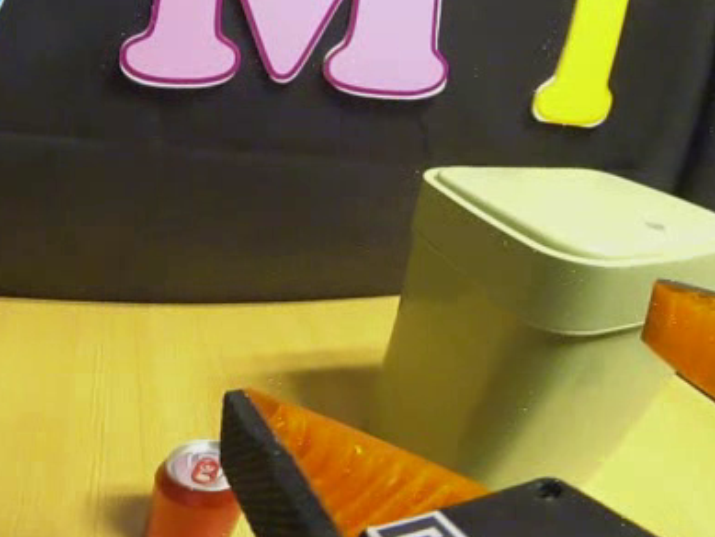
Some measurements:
- In this picture, how far from the camera is the spot at pixel x=61, y=155?
- ~514 millimetres
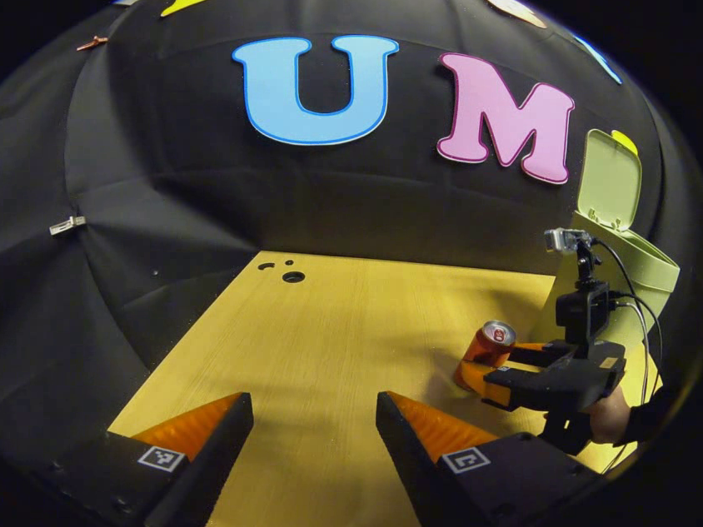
- In this picture, how far from the camera is the spot at pixel x=249, y=463?
- ~198 millimetres
